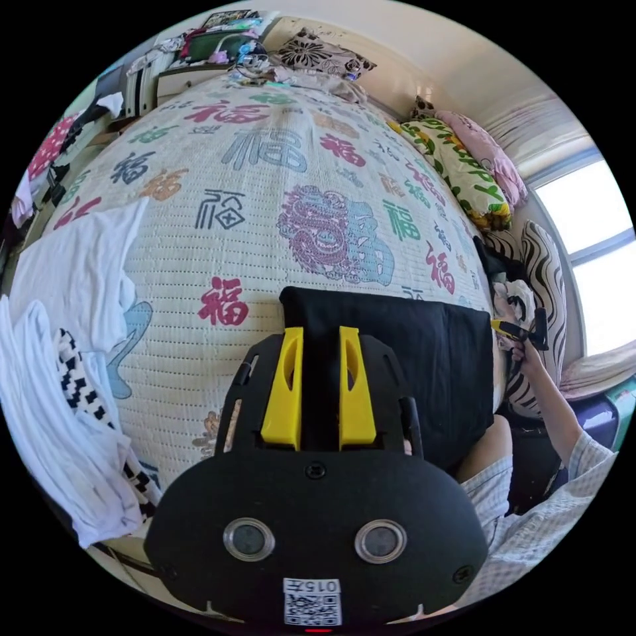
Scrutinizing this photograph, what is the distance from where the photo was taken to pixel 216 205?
0.567 feet

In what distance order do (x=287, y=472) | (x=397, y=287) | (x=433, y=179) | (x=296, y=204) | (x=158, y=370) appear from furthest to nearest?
(x=433, y=179), (x=397, y=287), (x=296, y=204), (x=158, y=370), (x=287, y=472)

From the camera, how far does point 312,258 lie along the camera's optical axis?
21.7 centimetres

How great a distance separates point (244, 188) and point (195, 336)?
0.634ft

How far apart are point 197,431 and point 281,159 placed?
37.9cm

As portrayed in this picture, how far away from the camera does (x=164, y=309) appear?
13.8cm

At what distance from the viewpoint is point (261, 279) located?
0.608 ft

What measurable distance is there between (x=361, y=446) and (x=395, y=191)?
49.4 cm

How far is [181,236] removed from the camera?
6.00 inches

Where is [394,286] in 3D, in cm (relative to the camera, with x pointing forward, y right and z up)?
(27.1, 11.4, 5.8)

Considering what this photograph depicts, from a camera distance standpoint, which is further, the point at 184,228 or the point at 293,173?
the point at 293,173

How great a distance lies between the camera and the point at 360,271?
0.246 metres

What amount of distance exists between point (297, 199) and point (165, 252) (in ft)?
0.595

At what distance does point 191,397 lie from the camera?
13.5 centimetres

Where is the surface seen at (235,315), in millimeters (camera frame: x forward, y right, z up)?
(168, -82, 8)

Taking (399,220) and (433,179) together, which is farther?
(433,179)

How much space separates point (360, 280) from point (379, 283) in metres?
0.036

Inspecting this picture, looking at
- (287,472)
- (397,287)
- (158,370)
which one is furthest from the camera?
(397,287)

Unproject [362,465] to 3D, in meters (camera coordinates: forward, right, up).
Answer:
(0.046, 0.013, -0.043)

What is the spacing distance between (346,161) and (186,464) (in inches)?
21.80

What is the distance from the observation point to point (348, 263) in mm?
240

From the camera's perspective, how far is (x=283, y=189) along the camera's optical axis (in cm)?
21.8

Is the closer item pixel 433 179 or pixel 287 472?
pixel 287 472
